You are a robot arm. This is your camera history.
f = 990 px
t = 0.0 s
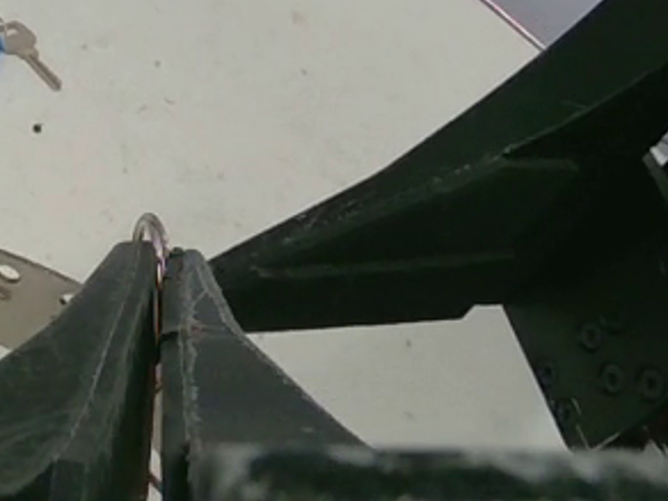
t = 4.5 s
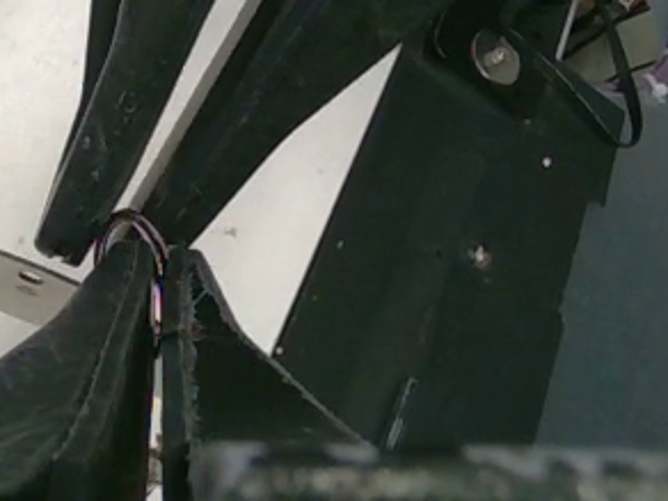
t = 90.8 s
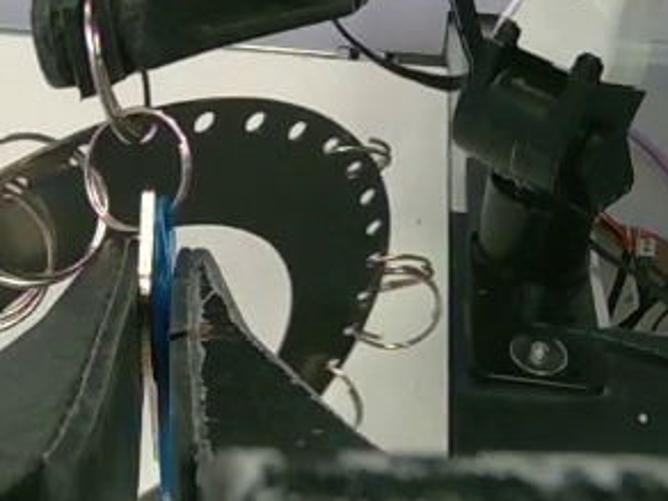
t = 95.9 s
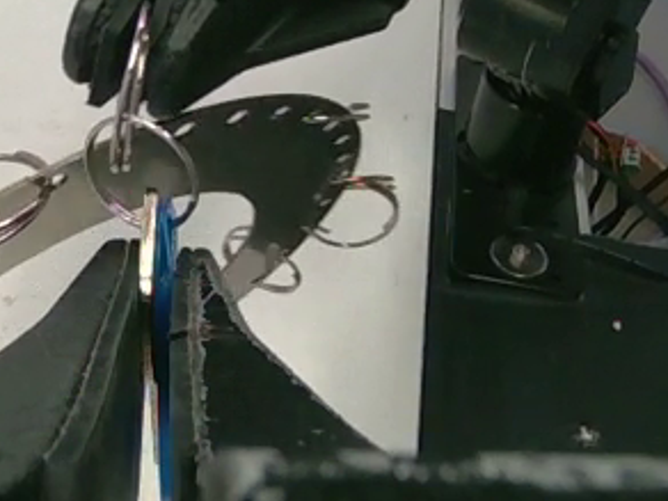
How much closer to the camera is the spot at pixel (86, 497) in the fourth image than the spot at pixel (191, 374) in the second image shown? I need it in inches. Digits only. 0.8
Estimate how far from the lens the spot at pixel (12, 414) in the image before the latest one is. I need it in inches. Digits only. 3.2
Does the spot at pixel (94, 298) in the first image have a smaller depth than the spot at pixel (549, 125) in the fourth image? yes
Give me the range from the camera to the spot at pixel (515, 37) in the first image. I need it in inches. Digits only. 31.5
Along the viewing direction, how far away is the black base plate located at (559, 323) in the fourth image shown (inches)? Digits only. 20.8
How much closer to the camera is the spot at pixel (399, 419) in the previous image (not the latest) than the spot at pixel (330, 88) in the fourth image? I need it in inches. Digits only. 4.4
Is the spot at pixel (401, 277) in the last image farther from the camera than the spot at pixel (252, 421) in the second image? yes
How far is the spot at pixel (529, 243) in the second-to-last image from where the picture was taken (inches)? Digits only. 22.4
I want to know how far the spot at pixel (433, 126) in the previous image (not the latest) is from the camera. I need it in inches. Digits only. 29.1
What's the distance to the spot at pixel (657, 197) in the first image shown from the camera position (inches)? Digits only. 7.6
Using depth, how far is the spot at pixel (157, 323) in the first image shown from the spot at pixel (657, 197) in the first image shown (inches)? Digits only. 4.2
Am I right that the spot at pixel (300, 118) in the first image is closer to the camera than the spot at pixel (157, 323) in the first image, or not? no
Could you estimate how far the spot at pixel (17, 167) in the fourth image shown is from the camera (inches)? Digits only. 21.7
